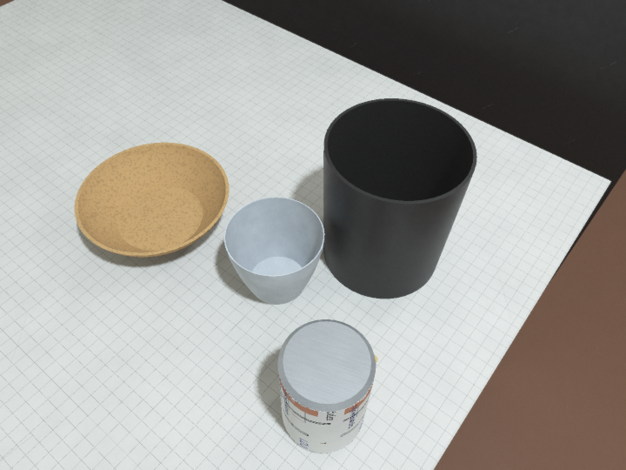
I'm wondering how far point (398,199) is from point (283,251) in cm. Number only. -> 14.9
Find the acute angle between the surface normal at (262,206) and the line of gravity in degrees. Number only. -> 84
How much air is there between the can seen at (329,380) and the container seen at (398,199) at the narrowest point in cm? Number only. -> 9.1
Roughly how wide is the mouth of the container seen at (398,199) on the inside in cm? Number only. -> 13.0
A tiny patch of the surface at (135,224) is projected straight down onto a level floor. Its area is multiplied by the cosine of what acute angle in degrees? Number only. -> 0
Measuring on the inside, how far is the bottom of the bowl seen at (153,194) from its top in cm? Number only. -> 3.9
